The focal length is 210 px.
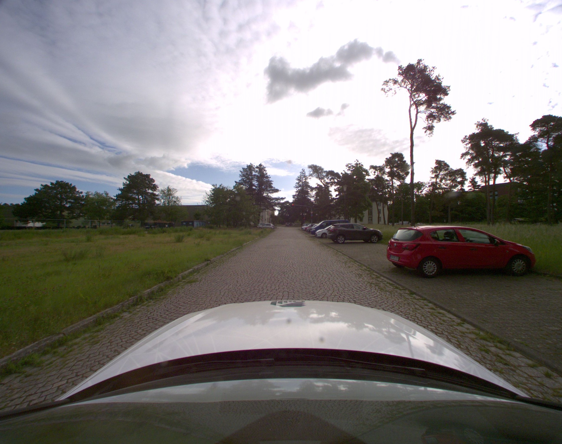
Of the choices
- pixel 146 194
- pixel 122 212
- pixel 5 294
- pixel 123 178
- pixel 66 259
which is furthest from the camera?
pixel 146 194

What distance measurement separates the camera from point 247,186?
65065 mm

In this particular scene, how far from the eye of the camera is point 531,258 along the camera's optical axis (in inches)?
239

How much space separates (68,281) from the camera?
5.40 metres

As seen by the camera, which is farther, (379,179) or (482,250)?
(379,179)

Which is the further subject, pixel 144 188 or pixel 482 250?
pixel 144 188

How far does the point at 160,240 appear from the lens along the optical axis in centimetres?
1838

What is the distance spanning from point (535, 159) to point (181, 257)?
59585 mm

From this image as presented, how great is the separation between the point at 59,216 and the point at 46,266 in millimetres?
92161

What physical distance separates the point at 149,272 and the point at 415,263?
24.6ft

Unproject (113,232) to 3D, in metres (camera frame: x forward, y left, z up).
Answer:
(24.56, 19.97, -1.36)

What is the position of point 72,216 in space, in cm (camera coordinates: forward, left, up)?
(7011, 7075, 125)

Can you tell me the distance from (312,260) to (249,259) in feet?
8.78

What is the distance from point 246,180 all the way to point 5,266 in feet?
200

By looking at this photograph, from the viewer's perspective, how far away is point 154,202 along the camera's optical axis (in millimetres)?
77256

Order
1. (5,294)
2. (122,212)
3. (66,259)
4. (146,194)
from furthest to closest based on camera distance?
(146,194) > (122,212) > (66,259) > (5,294)

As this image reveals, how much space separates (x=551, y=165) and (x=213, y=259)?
56.1 metres

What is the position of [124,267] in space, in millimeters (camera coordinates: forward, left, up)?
(7108, 5406, -1560)

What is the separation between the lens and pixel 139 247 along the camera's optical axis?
43.3ft

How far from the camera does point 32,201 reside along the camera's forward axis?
69.1 meters

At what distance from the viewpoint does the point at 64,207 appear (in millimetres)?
70203

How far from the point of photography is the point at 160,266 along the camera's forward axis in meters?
6.41

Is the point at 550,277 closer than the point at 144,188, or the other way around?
the point at 550,277
